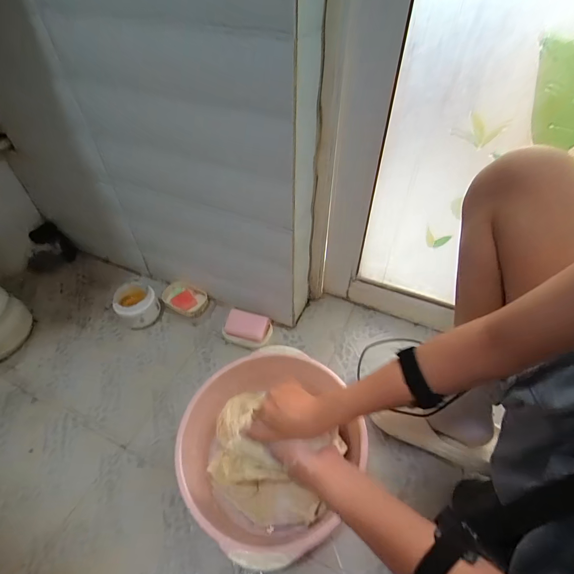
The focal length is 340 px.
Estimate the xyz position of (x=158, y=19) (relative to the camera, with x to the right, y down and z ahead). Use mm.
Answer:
(-181, -376, 476)

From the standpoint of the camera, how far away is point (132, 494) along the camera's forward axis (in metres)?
0.619

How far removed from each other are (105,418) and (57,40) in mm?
716

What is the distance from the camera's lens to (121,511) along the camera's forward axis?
0.599 m

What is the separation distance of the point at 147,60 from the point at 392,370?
595 millimetres

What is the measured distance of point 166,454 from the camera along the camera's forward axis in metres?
0.678

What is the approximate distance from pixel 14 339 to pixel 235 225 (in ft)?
2.091

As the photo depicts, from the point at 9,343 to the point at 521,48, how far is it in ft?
3.809

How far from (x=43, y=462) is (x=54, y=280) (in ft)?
1.798

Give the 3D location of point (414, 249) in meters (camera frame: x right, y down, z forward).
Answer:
(0.278, -0.081, 0.737)

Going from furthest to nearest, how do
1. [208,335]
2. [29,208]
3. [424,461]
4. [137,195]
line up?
[29,208] → [208,335] → [137,195] → [424,461]

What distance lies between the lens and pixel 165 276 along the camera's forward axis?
99.1 cm

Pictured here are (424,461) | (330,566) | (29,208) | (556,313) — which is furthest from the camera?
(29,208)

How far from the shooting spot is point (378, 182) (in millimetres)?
653

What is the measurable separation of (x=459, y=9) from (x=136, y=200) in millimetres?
711

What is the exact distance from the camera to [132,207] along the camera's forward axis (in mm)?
834

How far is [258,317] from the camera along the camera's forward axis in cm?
86.9

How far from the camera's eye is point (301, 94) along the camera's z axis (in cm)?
56.0

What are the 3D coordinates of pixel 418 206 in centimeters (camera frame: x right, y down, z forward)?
(25.5, -15.6, 65.6)

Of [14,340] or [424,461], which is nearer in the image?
[424,461]

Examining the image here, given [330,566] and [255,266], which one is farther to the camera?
[255,266]

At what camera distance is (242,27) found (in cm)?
43.7

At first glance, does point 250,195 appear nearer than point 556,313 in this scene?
No
